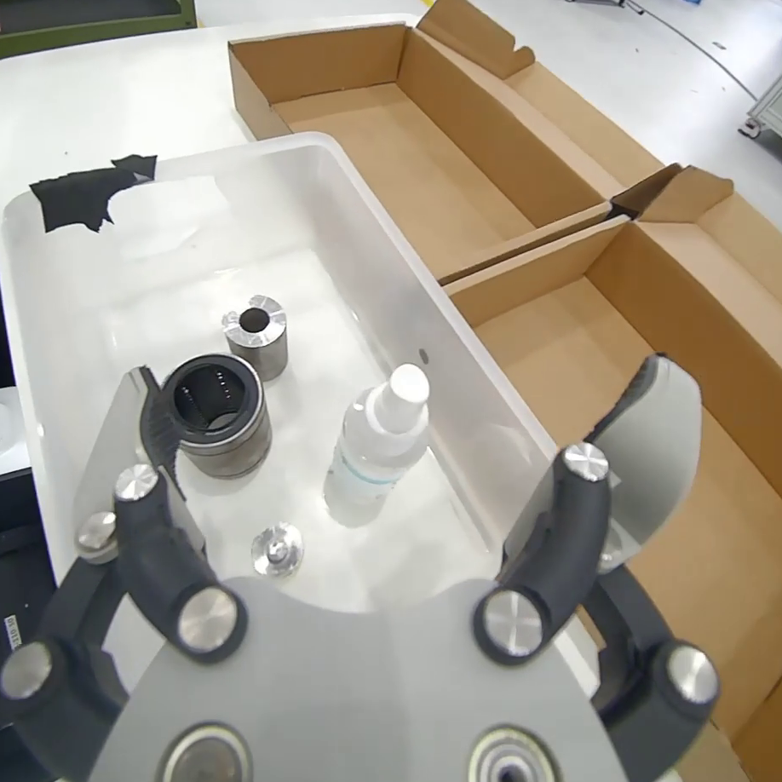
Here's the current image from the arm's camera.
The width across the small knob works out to 3.0 cm.
